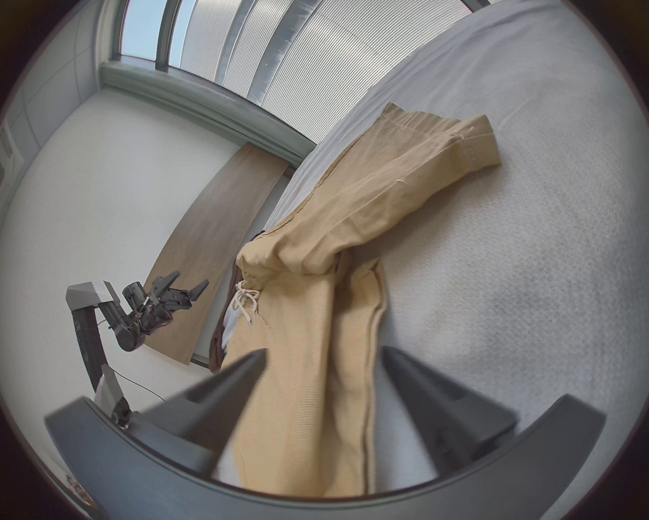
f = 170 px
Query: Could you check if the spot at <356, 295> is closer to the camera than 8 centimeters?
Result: no
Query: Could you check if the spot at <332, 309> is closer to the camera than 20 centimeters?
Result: yes
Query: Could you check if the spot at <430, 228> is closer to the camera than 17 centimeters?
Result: yes
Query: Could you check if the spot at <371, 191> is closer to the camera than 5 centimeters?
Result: no
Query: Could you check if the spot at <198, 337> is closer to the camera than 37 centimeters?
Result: no
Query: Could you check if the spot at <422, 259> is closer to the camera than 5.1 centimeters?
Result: no
